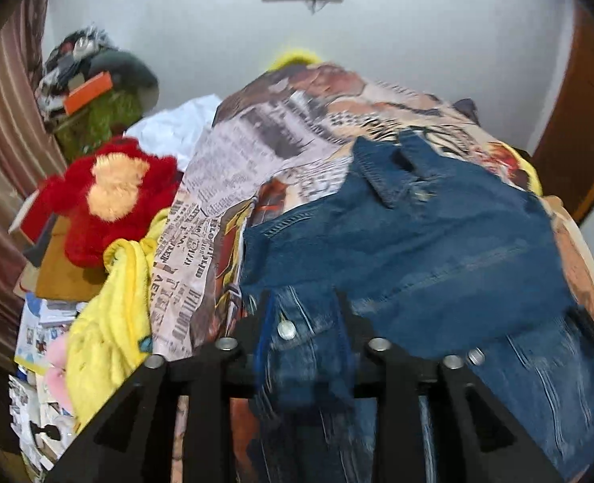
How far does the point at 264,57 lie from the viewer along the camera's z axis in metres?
1.081

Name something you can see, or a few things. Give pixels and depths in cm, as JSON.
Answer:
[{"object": "fluffy red plush toy", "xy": [103, 194], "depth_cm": 32.4}]

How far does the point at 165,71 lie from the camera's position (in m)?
1.063

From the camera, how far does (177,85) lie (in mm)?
1156

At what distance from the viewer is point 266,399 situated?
19.3 centimetres

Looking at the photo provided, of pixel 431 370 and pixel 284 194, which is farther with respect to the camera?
pixel 284 194

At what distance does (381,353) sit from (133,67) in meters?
1.578

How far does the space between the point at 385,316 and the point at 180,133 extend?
0.677 metres

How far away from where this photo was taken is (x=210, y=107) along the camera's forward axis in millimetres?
697

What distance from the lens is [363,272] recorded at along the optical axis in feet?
0.863

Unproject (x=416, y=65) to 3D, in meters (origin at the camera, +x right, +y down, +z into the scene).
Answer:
(0.711, -1.054, 1.070)

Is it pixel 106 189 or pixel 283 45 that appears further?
pixel 283 45

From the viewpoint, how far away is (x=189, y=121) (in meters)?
0.637

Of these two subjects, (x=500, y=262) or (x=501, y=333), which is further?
(x=500, y=262)

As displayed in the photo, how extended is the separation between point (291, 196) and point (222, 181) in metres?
0.129

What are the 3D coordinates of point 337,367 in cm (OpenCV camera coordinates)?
(3.6, 11.4, 20.1)

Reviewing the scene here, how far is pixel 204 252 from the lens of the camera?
0.973 ft

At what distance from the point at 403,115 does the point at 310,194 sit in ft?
1.213
